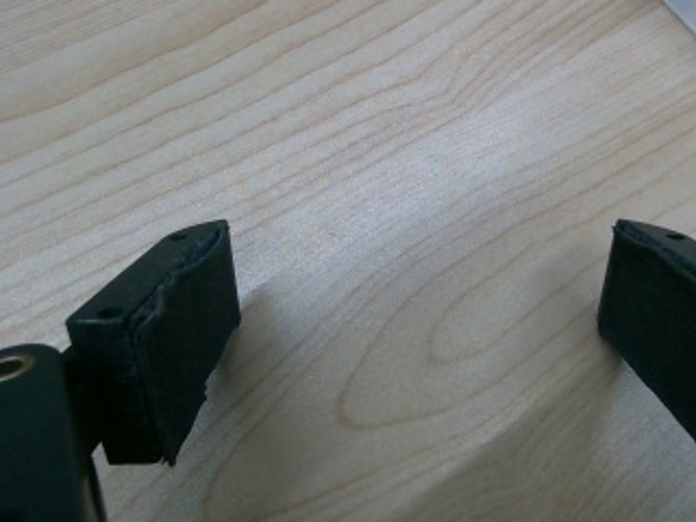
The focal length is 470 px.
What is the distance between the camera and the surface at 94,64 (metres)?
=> Around 0.138 metres.
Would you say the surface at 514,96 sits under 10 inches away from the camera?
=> yes
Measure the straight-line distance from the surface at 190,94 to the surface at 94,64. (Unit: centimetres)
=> My estimate is 3.1 centimetres.
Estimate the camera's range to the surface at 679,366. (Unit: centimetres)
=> I'd estimate 6.5 centimetres.
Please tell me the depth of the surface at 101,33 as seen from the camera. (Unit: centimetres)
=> Depth: 14.3 centimetres.
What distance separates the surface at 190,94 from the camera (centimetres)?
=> That's 13.2 centimetres.
